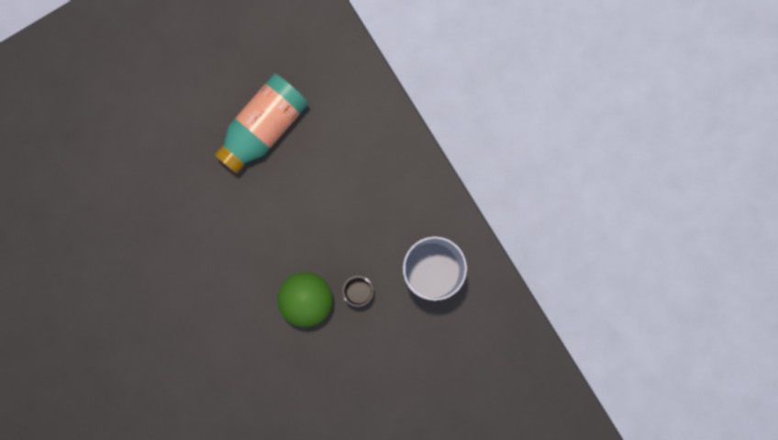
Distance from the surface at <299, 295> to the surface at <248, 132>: 17.6 cm
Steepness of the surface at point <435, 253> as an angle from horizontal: 0°
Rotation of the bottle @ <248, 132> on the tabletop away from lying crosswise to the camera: 49°
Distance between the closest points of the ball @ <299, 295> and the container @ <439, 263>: 7.6 cm
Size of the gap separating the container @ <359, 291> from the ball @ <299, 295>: 1.1 cm
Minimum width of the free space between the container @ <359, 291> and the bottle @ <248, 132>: 15.8 cm
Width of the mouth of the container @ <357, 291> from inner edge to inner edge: 2.8 cm
